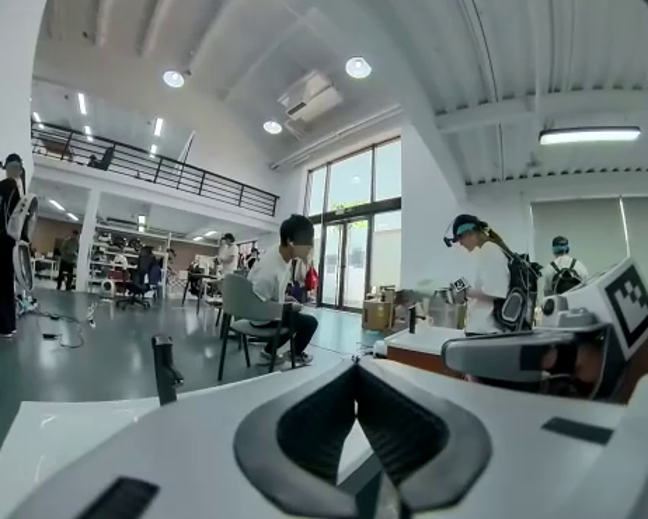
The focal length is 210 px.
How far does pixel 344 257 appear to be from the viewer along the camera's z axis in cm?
554.6

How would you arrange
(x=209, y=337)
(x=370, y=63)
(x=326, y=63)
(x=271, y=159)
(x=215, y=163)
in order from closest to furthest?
(x=370, y=63) < (x=209, y=337) < (x=326, y=63) < (x=215, y=163) < (x=271, y=159)

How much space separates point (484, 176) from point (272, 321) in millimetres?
3713

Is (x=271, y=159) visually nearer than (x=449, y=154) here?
No

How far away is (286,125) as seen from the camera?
5.57m

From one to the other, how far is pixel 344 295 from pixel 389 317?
2.07m

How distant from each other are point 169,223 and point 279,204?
350.9 cm

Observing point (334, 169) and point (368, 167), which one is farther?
point (334, 169)

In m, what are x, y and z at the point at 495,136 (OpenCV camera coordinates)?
(2.030, -1.515, 1.836)

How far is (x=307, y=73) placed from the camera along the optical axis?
12.678 ft

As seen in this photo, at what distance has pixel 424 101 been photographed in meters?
1.54

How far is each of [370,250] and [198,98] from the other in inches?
248.96

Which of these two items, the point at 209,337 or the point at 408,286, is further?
the point at 408,286

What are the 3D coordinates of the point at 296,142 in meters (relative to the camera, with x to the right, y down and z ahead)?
(-0.954, -3.763, 6.355)

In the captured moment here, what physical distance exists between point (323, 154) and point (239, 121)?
294.1 centimetres

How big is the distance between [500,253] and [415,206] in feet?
10.54

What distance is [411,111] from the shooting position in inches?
61.36

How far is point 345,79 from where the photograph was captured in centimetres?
385.7

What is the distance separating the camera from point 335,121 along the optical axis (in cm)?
514.0

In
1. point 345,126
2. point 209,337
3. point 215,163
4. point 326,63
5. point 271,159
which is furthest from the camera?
point 271,159

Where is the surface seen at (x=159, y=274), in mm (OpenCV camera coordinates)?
(-4082, 364, 4675)

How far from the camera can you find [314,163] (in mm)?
6334

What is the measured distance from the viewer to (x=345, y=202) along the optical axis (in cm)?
567.9
